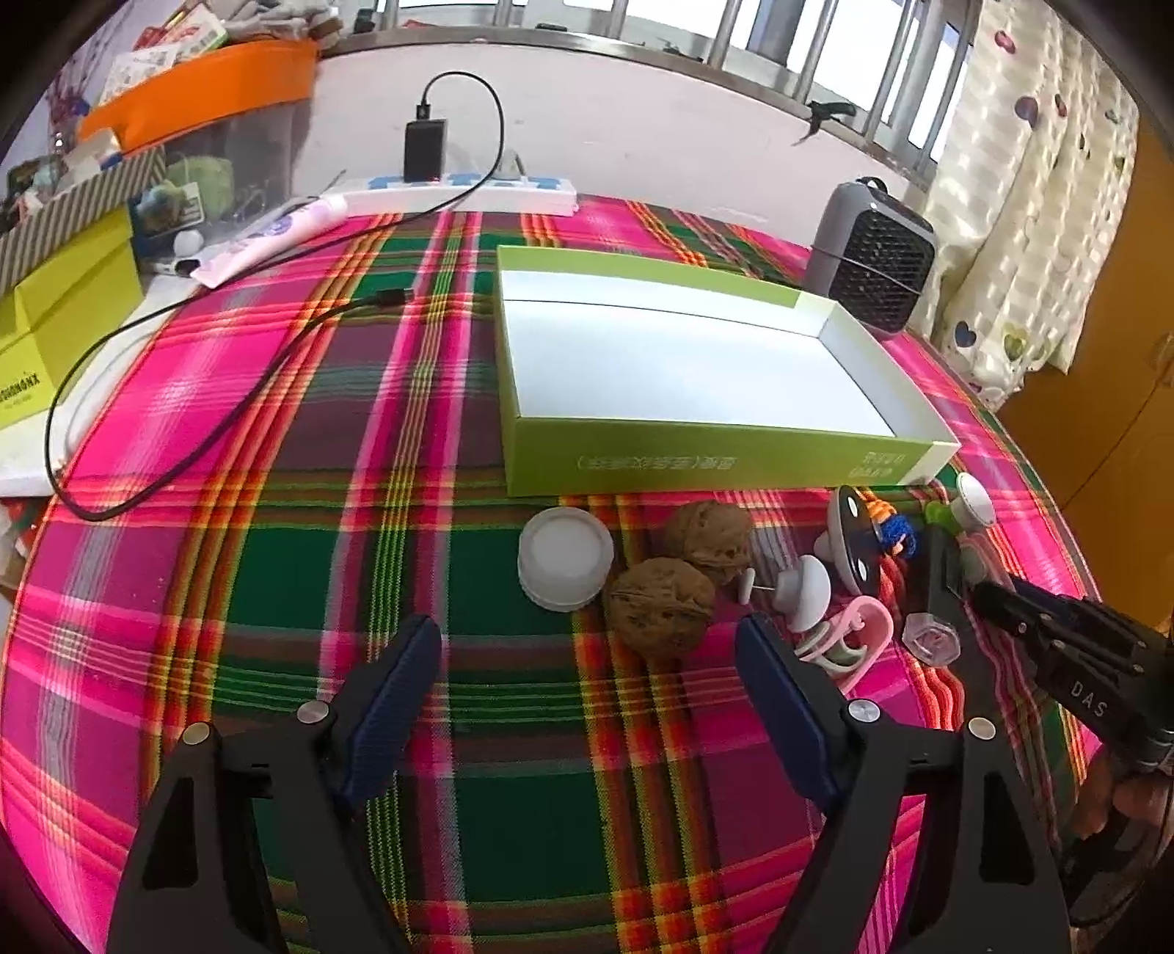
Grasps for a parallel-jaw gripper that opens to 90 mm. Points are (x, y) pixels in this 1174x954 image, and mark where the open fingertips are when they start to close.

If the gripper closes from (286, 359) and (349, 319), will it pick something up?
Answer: No

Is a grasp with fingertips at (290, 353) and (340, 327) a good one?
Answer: No

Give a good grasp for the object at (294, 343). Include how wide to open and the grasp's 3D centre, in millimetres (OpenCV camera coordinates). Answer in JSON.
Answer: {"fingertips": [[302, 320], [371, 338]], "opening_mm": 53, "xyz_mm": [-132, -89, 198]}

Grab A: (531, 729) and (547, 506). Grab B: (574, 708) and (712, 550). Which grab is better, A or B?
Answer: B

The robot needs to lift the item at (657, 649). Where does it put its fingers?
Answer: [[655, 534], [656, 726]]

